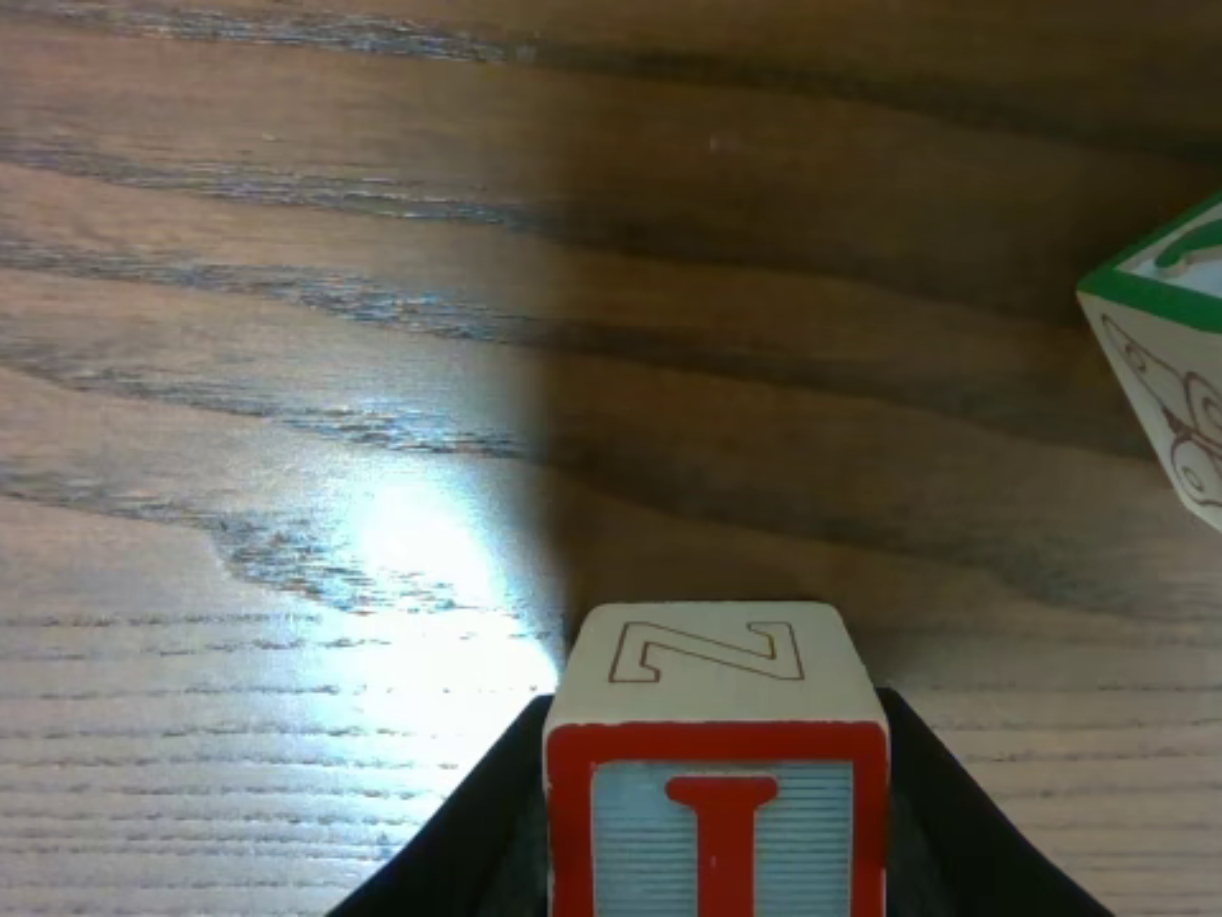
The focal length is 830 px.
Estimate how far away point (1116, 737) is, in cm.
10.8
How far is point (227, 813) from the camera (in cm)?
10.8
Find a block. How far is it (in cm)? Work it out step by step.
Pixel: (719, 747)
Edges: (543, 760), (887, 760)
Size in pixels = 887 - 543 = 344 px
Real size: about 3.0 cm
Distance from the camera = focal length * real size / size in pixels = 830 * 3.0 / 344 = 7.2 cm
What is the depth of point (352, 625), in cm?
9.9
